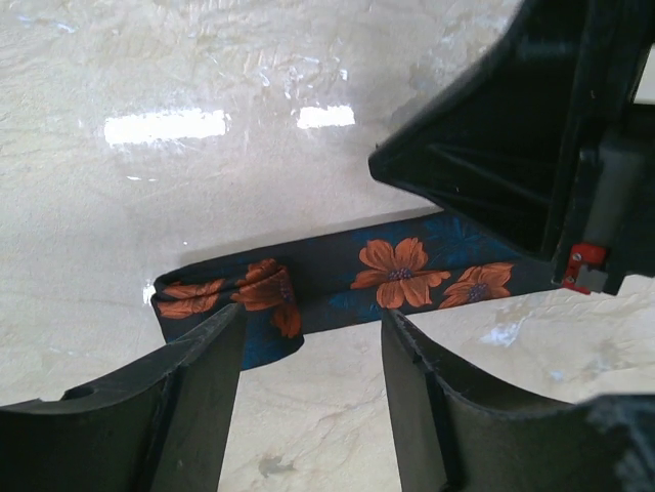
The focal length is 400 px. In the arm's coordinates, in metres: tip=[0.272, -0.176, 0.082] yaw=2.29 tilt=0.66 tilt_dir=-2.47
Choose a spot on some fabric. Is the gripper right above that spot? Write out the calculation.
Fabric: pixel (431, 261)
Going straight down, the gripper lands at: (311, 272)
Offset right in the picture ≈ 0.064 m
Offset up in the picture ≈ 0.006 m
Picture right, in the arm's axes = (cos(yaw), sin(yaw)) = (cos(2.29), sin(2.29)) = (-0.659, 0.752)
Picture up, in the arm's axes = (-sin(yaw), cos(yaw)) = (-0.752, -0.659)
Move = offset right × picture right + offset up × picture up = 0.064 × (-0.659, 0.752) + 0.006 × (-0.752, -0.659) = (-0.047, 0.044) m
New position = tip + move = (0.272, -0.176) + (-0.047, 0.044) = (0.225, -0.132) m
Length of the move = √((-0.047)² + 0.044²) = 0.064 m
Lined up (within 0.02 m)? 0.064 ≥ 0.02, so no
